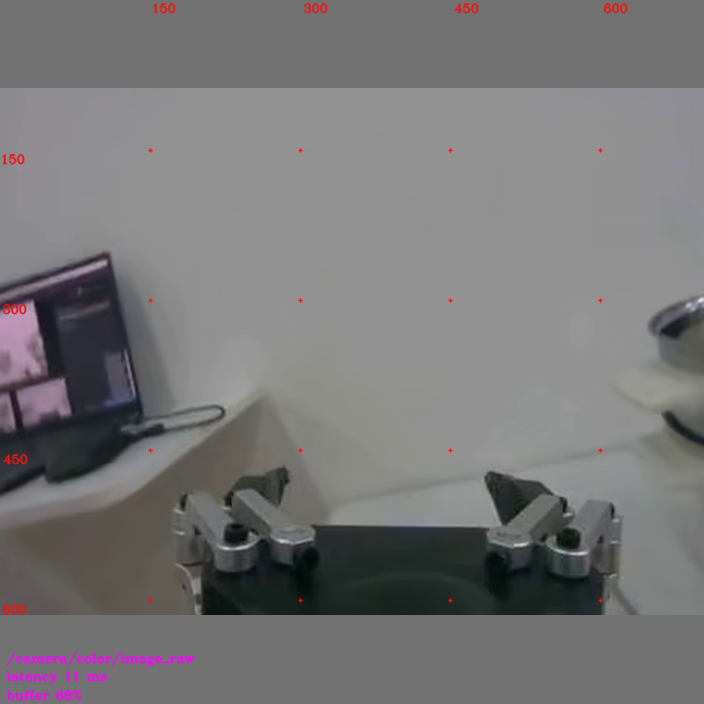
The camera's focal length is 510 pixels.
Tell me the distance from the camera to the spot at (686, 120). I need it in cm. Somewhere near 60.1 cm.
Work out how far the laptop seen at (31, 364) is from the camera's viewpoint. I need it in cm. Maybe 82.0 cm.
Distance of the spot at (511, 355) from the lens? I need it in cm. Roughly 68.9 cm from the viewpoint.
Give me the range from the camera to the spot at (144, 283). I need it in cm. 80.1 cm, roughly.
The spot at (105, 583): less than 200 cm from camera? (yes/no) Yes.
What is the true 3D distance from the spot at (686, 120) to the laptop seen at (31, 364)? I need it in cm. Around 99.7 cm, point to point.
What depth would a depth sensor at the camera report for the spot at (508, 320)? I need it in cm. Roughly 68.3 cm.
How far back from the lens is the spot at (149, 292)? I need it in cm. It's roughly 80.2 cm from the lens.
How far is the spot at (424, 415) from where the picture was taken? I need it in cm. Approximately 72.9 cm.
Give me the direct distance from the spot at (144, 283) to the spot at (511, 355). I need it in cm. It's about 56.7 cm.
